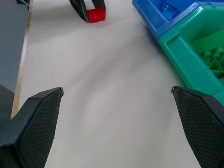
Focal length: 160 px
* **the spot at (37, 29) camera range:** 10.4 in
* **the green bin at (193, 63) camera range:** 7.6 in
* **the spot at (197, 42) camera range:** 8.7 in
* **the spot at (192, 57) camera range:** 7.7 in
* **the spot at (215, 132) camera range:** 2.5 in
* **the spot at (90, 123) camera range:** 6.8 in
